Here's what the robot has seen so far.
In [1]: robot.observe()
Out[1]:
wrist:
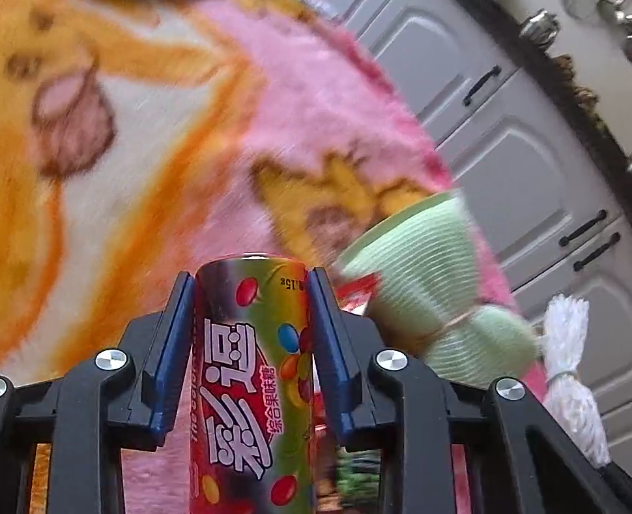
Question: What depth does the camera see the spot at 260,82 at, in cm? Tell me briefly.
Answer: Depth: 29.4 centimeters.

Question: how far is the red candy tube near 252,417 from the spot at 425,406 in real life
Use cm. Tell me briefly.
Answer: 4.2 centimeters

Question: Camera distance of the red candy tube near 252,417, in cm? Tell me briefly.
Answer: Roughly 9.2 centimeters.

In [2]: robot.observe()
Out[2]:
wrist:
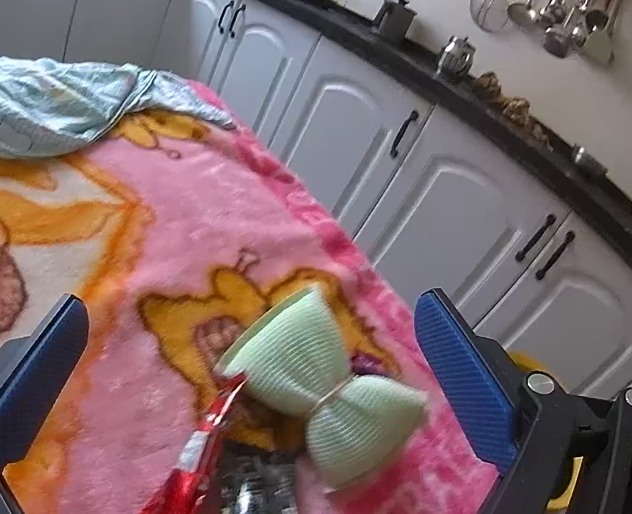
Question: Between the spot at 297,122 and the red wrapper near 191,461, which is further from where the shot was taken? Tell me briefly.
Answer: That would be the spot at 297,122.

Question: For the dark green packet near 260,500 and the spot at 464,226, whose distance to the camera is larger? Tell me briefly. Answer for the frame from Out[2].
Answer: The spot at 464,226, I'd say.

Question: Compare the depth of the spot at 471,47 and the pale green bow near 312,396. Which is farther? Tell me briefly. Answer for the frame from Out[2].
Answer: That's the spot at 471,47.

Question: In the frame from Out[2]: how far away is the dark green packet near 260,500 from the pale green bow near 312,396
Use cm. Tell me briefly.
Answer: 7.6 centimeters or so.

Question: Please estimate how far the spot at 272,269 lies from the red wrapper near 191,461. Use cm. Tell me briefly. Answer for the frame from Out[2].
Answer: 21.5 centimeters or so.

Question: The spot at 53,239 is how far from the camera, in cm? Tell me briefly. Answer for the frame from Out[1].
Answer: Its depth is about 14.1 centimeters.

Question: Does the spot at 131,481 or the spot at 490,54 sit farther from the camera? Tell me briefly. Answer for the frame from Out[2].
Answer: The spot at 490,54 lies farther out.

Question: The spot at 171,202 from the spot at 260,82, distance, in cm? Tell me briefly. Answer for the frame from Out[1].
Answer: Around 15.6 centimeters, point to point.

